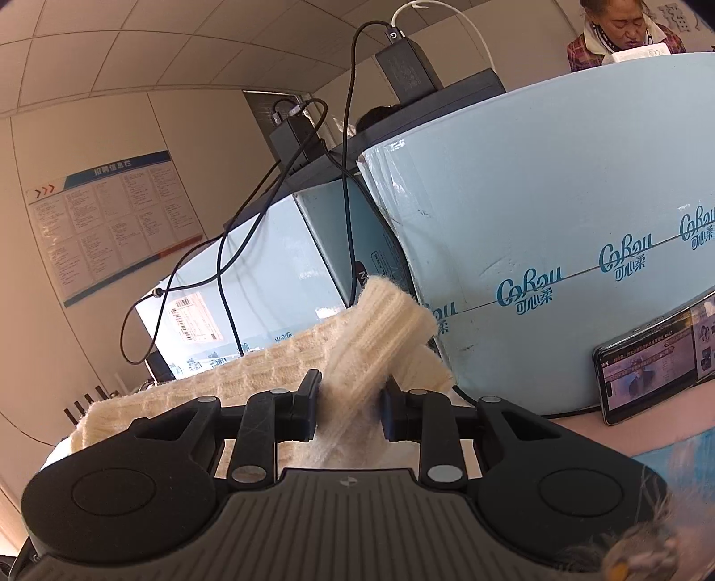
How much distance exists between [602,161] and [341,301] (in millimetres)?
244

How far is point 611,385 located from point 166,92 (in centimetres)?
322.0

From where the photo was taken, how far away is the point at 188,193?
2277mm

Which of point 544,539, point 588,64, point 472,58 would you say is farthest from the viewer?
point 472,58

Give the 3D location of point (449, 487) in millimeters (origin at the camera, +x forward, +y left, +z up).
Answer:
(53, -19, -35)

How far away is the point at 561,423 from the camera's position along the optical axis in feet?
0.796

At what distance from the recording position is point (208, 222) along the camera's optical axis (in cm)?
240.1

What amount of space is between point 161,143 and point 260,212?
8.340 feet

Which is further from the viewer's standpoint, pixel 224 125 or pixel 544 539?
pixel 224 125

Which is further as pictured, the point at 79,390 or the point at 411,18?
the point at 411,18

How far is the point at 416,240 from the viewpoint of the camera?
0.773 ft

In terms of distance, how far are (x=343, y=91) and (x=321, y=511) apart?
15.017ft

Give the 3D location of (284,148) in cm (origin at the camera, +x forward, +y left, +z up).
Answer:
(35.7, 7.3, 17.4)

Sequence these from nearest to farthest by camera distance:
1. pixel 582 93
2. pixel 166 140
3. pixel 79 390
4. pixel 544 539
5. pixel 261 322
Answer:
pixel 544 539, pixel 582 93, pixel 261 322, pixel 79 390, pixel 166 140

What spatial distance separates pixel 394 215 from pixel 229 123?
3207mm

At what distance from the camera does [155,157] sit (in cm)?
205.6

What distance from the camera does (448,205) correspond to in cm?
21.9

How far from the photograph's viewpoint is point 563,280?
209 mm

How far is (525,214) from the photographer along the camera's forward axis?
0.666 feet

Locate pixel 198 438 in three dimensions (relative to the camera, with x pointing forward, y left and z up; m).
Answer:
(0.068, 0.035, -0.033)

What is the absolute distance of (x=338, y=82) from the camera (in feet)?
12.171

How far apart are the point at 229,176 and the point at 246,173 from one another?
0.743 feet
